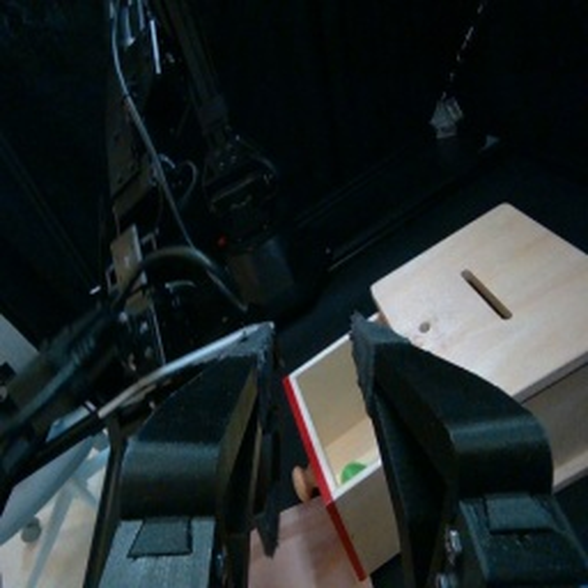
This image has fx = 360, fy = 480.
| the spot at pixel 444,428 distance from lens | 3.2 in. |
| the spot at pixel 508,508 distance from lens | 2.8 in. |
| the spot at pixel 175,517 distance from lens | 2.8 in. |
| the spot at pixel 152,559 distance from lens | 2.6 in. |
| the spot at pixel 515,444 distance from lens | 2.9 in. |
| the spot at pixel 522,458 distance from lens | 2.8 in. |
